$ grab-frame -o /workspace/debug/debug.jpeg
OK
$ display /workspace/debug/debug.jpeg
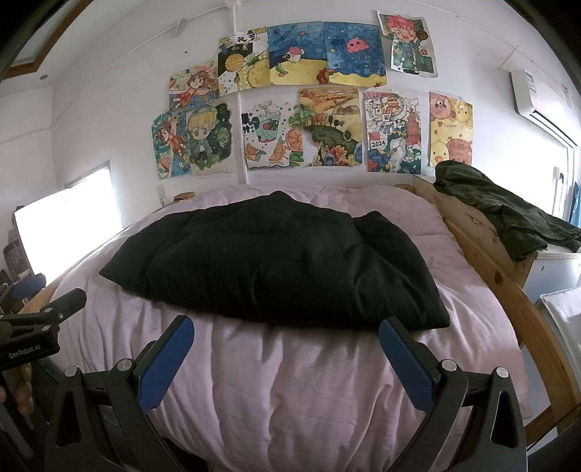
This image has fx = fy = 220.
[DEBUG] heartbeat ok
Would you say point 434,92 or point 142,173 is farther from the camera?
point 142,173
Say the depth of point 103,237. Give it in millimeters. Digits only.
1262
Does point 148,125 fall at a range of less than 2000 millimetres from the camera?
Yes
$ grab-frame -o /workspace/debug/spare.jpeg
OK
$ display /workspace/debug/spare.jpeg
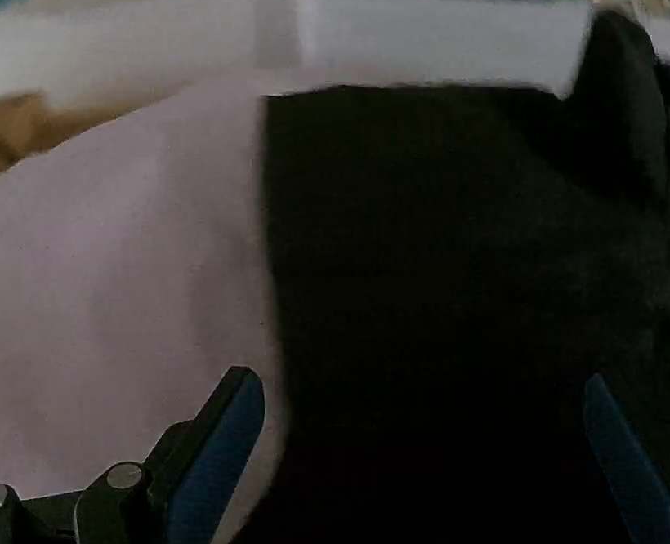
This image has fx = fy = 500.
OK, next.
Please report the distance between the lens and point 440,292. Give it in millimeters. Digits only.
203
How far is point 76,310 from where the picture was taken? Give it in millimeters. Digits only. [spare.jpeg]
209
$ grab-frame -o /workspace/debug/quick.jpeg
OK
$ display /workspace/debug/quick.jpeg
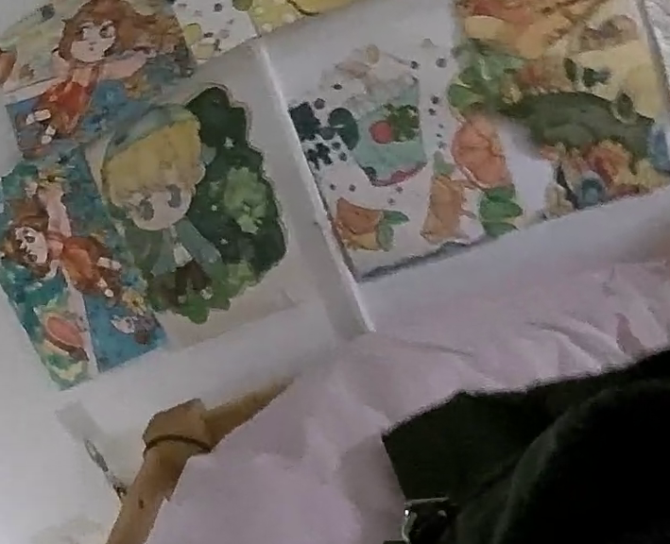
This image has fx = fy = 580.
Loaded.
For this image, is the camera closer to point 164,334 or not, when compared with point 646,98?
No
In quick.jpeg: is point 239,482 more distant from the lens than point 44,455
No
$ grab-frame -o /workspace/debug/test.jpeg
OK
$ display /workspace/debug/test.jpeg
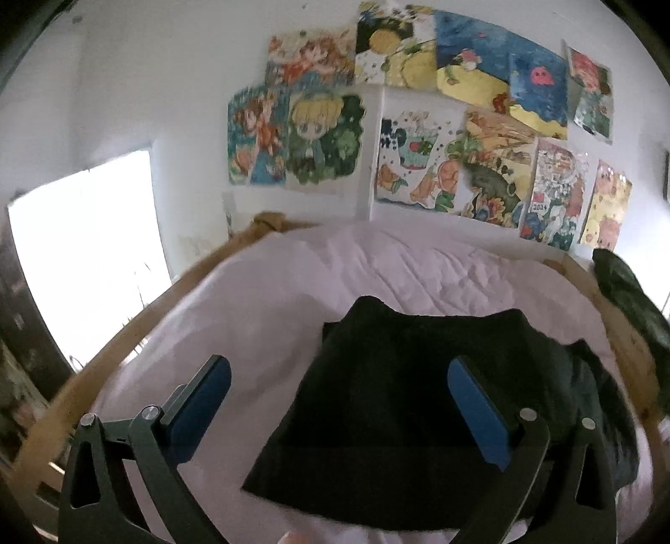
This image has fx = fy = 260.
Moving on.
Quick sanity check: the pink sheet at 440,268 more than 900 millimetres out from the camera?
No
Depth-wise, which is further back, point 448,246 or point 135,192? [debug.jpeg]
point 135,192
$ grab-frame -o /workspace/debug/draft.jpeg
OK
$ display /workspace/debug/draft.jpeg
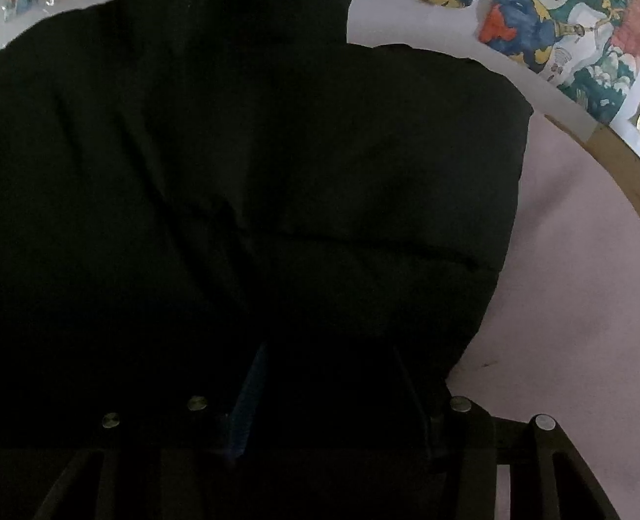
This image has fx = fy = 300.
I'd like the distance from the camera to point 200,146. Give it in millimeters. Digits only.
133
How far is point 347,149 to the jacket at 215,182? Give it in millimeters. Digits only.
62
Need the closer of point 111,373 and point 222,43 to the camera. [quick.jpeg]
point 222,43
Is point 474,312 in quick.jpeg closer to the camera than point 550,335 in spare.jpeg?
No
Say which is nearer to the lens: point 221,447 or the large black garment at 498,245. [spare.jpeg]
point 221,447
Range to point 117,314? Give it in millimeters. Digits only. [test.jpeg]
1041
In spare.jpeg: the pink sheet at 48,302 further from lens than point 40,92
No
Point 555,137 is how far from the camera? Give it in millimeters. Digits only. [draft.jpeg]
187
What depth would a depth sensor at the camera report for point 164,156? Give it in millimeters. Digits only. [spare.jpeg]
285
